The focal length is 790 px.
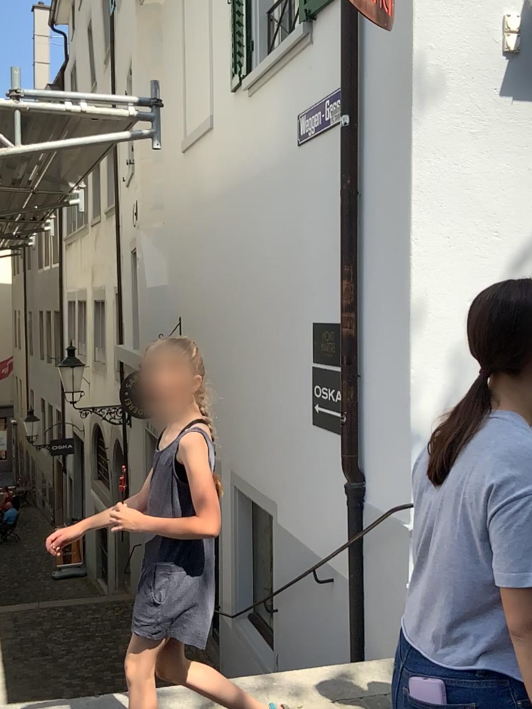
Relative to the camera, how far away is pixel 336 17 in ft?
15.8

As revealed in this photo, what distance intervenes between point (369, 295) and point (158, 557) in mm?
2403

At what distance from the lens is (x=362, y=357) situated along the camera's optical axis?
177 inches

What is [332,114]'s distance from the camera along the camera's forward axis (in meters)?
4.86

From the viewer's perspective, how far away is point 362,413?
178 inches

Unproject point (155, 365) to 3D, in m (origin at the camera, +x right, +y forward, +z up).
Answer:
(-0.33, 2.33, -0.03)

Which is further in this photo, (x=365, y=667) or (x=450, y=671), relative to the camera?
(x=365, y=667)

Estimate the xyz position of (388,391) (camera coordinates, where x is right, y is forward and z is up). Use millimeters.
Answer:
(664, 4303, -200)

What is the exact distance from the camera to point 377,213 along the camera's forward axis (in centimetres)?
429

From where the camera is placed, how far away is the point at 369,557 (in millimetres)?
4510

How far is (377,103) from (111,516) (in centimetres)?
279

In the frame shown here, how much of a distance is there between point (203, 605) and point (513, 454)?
4.32ft

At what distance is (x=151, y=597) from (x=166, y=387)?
0.63 m

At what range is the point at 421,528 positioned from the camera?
58.6 inches

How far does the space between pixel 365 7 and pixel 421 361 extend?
1851 millimetres

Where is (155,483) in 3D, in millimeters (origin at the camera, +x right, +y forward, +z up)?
(-329, 2361, -384)

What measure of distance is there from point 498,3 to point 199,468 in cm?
308

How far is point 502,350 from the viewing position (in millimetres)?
1463

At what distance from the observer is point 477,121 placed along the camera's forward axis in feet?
13.3
